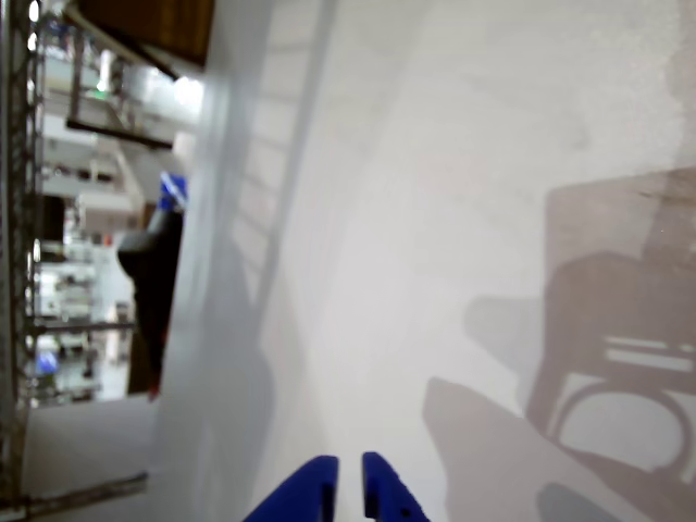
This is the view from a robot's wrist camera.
<question>Measure the straight-line distance from the point at <657, 351> to the point at <337, 89>. Measure in inches. Leave out the unit.</question>
<answer>7.1</answer>
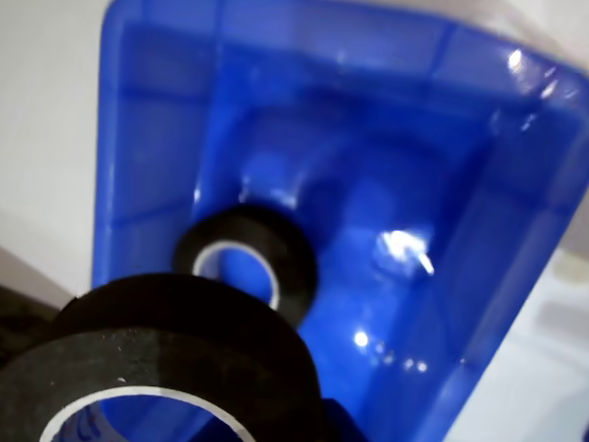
<question>Measure the straight-line distance from the point at <588, 293> to the point at <108, 160>. Measure in inches. Leave out the unit.</question>
<answer>8.0</answer>
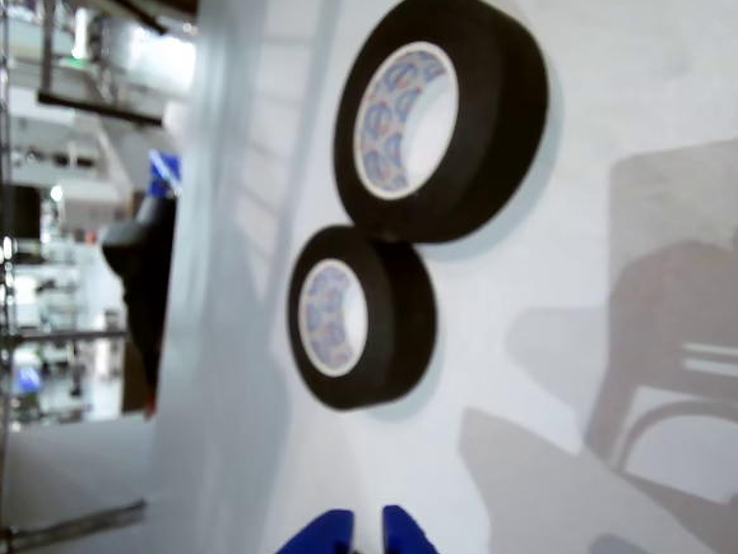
<question>Measure the straight-line distance from the point at <375, 120> to the point at <701, 135>. Measure in inches. Leave out the unit.</question>
<answer>4.2</answer>
